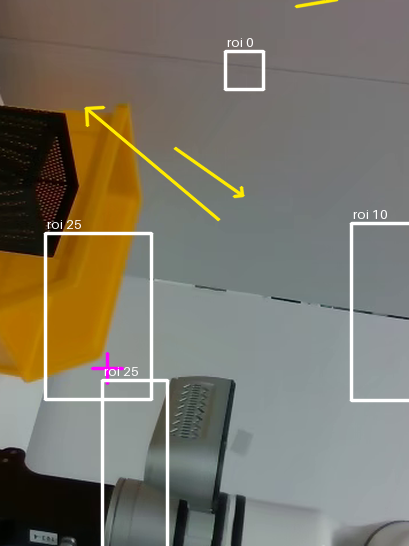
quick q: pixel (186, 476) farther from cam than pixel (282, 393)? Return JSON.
{"value": false}

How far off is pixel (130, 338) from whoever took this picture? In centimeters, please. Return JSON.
{"value_cm": 93.6}

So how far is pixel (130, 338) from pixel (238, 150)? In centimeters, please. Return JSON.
{"value_cm": 34.4}

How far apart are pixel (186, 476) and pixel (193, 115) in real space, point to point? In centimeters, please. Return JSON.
{"value_cm": 35.9}

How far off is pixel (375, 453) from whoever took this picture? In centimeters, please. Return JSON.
{"value_cm": 87.3}

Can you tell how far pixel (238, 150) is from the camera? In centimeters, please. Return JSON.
{"value_cm": 69.7}

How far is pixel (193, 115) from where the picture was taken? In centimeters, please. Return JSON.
{"value_cm": 66.3}

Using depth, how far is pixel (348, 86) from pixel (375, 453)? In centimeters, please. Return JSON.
{"value_cm": 47.5}

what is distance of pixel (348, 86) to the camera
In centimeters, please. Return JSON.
{"value_cm": 60.4}

